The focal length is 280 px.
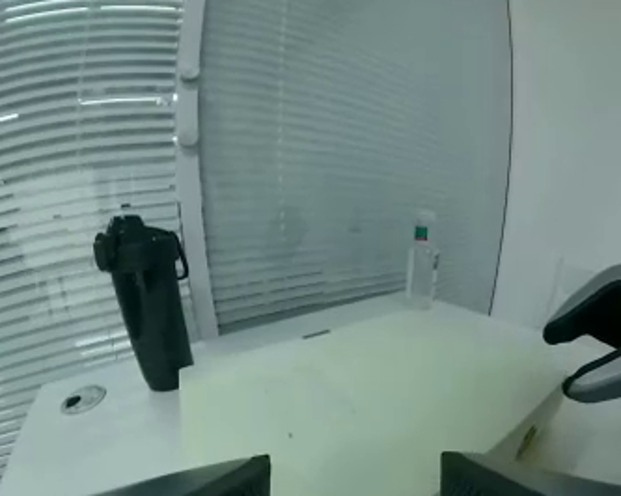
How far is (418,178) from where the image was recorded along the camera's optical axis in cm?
70.7

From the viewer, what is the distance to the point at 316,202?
0.574m

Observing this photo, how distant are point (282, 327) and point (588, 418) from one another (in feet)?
1.696

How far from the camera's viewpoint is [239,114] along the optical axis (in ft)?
1.580

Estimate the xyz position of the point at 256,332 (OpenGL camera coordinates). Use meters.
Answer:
(-0.101, -0.149, -0.493)

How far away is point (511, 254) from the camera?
3.134 feet

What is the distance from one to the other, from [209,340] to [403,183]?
0.555 meters

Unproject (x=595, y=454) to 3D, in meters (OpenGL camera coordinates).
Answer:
(0.319, -0.211, -0.159)

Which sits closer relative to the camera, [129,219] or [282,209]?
[129,219]

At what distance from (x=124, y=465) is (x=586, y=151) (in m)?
1.385

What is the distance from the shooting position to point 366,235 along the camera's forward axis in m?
0.645

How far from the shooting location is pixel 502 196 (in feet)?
3.167

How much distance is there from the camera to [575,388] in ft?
0.396

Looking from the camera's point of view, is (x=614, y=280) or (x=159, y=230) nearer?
(x=614, y=280)

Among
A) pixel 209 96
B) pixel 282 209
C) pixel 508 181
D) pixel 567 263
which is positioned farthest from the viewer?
pixel 508 181

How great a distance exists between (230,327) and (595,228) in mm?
1156

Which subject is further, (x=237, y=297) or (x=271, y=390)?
(x=237, y=297)

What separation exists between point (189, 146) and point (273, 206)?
0.566ft

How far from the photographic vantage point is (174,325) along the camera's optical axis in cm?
33.8

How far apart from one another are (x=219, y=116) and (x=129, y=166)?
15.8 centimetres

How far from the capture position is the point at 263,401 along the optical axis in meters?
0.169

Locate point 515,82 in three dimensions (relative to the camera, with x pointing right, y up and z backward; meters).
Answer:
(0.760, 0.709, -0.921)

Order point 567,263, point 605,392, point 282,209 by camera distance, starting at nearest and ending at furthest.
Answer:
point 605,392 → point 282,209 → point 567,263
